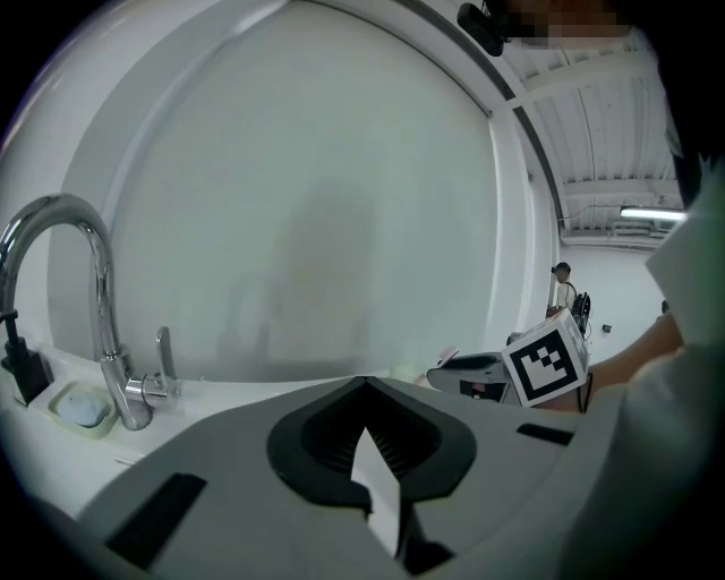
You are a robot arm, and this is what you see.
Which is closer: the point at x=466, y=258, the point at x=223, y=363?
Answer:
The point at x=223, y=363.
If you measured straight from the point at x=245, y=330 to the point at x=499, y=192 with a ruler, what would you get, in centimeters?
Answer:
145.0 cm.
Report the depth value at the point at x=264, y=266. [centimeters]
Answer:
33.4 cm.
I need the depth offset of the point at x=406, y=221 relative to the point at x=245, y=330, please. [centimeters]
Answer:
18.2 cm.
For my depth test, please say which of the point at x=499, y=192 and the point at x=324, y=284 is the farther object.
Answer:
The point at x=499, y=192.
